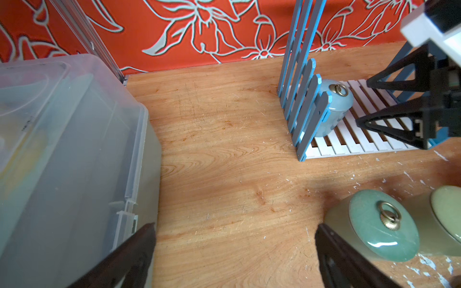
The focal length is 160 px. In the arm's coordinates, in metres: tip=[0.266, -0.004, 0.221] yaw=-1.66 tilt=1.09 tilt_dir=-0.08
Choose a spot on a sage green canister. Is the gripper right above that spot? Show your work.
Sage green canister: pixel (372, 221)
Going straight down, the gripper lands at: (236, 251)
Offset right in the image ≈ 0.173 m
Offset up in the image ≈ 0.024 m
Image right, in the arm's axes = (cos(yaw), sin(yaw)) = (cos(-1.66), sin(-1.66)) = (-0.089, -0.996)
Image up, in the arm's axes = (-sin(yaw), cos(yaw)) = (0.996, -0.089)
Move = offset right × image right + offset up × image up = 0.173 × (-0.089, -0.996) + 0.024 × (0.996, -0.089) = (0.009, -0.174) m
Target = tip + move = (0.266, -0.004) + (0.009, -0.174) = (0.275, -0.178) m
Distance to move = √(0.009² + (-0.174)²) = 0.174 m
Lined up (within 0.02 m)? 0.174 ≥ 0.02, so no
